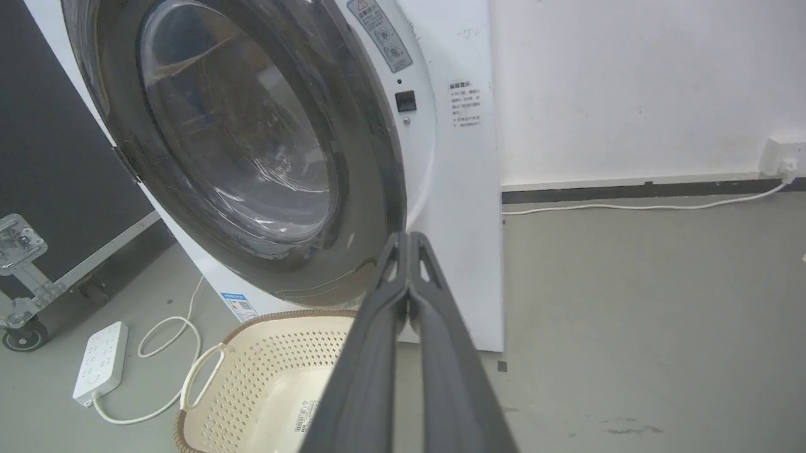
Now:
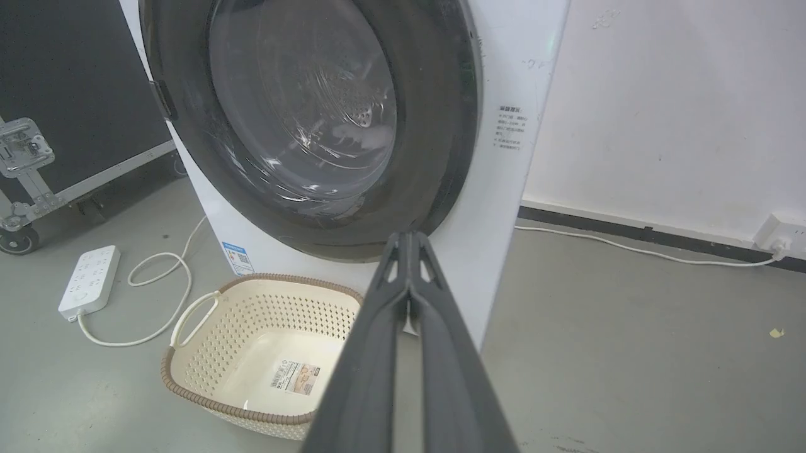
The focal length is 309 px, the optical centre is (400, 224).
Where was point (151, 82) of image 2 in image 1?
[114, 147]
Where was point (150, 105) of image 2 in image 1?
[132, 177]
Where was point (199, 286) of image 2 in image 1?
[208, 344]
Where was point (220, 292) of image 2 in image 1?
[224, 343]
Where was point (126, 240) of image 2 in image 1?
[132, 313]
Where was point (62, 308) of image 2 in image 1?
[76, 395]
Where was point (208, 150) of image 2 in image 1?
[181, 203]
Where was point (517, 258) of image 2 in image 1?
[522, 244]
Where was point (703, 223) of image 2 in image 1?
[701, 165]
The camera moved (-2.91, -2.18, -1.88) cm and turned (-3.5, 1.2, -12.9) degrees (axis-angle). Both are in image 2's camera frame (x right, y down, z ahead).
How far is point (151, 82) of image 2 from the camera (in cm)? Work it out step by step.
Same point in image 1: (114, 147)
Lens distortion: too large to triangulate
Estimated depth ≈ 44.4 cm
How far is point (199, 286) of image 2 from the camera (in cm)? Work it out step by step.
Same point in image 1: (208, 344)
Lens distortion: small
With the camera's turn undone = (208, 344) rotated by (3.5, -1.2, 12.9) degrees = (182, 278)
Parallax in x = 182 - 199 = -17 px
Pixels from centre = 182 - 400 = -218 px
Depth = (focal length × move right - pixels from centre × move ahead) / parallax = (309 × (-2.91) - (-218) × (-1.88)) / (-17) = (-899.19 - 409.84) / (-17) = -1309.03 / (-17) = 77.0 cm
